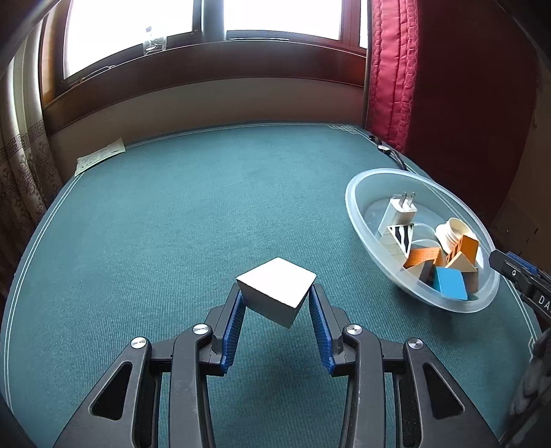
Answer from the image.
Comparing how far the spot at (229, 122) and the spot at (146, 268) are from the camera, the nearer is the spot at (146, 268).
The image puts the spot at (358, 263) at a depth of 19 centimetres.
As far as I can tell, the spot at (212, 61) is 39 centimetres from the camera.
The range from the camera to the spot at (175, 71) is 38 centimetres.
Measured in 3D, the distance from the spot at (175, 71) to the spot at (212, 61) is 10 centimetres.
